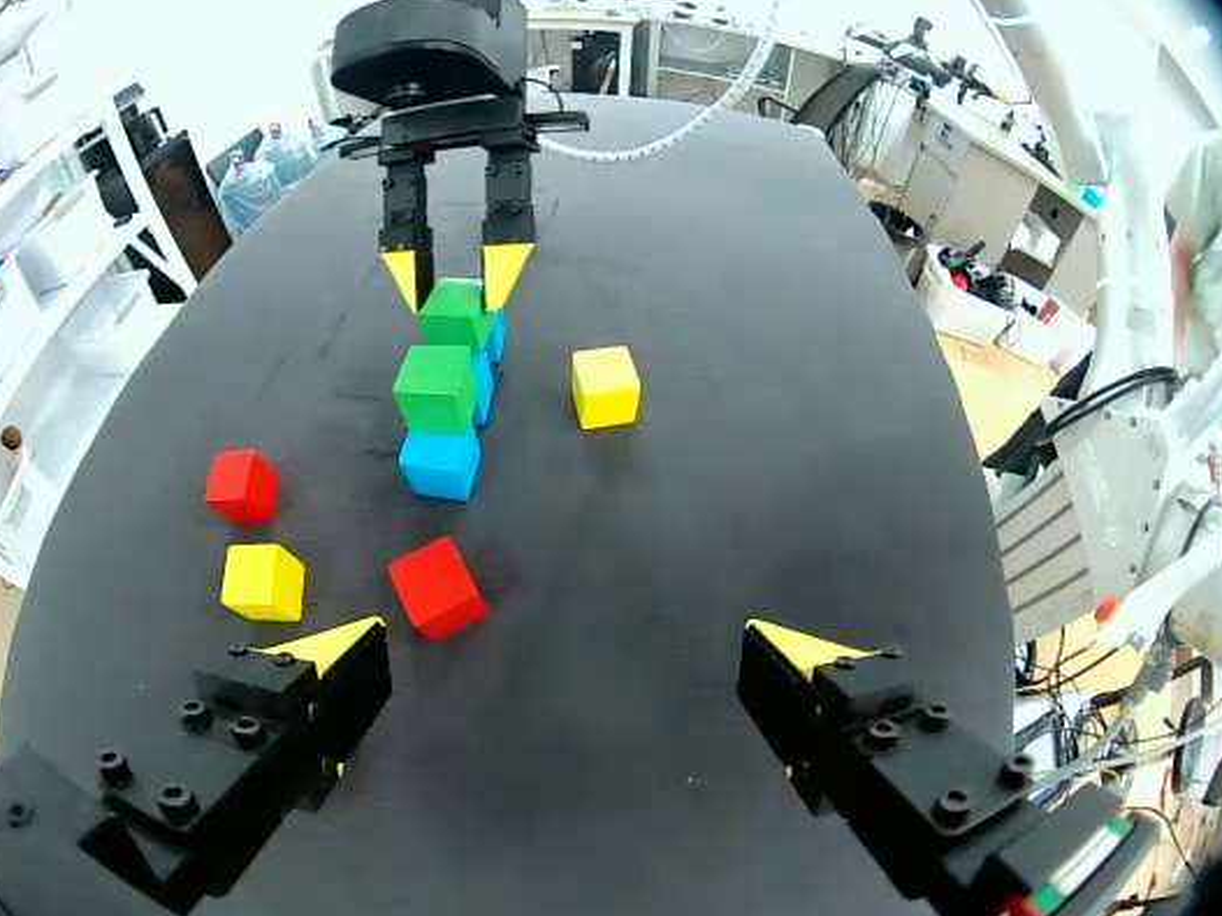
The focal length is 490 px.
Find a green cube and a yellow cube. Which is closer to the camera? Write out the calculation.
Green cube: at (434, 386), depth ≈ 20.7 cm
Yellow cube: at (604, 379), depth ≈ 24.6 cm
Comparison: 20.7 < 24.6
Closer to the camera: green cube
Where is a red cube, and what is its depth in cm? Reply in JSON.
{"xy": [439, 594], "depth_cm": 18.6}
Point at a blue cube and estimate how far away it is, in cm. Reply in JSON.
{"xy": [439, 462], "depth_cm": 21.9}
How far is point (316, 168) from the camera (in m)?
0.503
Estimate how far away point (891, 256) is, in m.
0.377
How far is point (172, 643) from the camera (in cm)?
19.1
